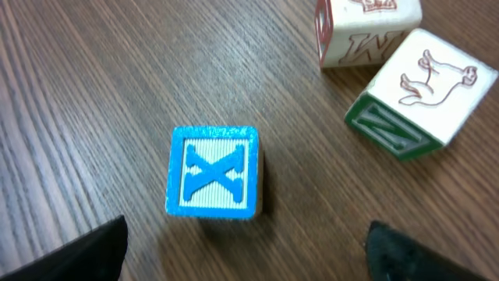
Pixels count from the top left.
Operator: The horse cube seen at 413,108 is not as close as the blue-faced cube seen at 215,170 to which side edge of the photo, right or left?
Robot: left
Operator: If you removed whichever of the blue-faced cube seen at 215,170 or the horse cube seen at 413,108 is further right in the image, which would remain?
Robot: the blue-faced cube
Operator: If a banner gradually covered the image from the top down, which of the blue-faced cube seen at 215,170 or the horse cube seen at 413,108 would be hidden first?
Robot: the horse cube
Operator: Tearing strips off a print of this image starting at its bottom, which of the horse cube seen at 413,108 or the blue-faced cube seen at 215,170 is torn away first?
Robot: the blue-faced cube
